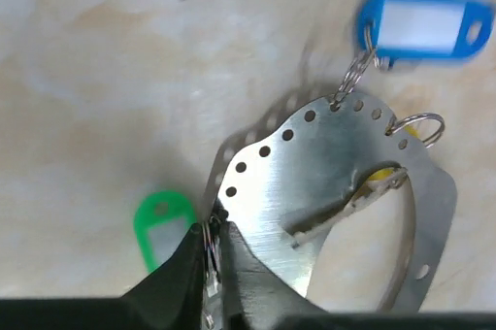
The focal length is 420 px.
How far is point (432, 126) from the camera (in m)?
0.171
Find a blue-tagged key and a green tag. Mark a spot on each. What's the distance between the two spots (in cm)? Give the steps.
Blue-tagged key: pixel (419, 25), depth ≈ 14.3 cm
Green tag: pixel (165, 214), depth ≈ 14.7 cm
Offset in the image plane ≈ 10.9 cm
Depth offset = 14.7 - 14.3 = 0.4 cm
Straight-line distance = sqrt(offset in the image plane^2 + depth offset^2) = sqrt(10.9^2 + 0.4^2) = 10.9 cm
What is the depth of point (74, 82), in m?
0.122
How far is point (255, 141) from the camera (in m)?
0.148
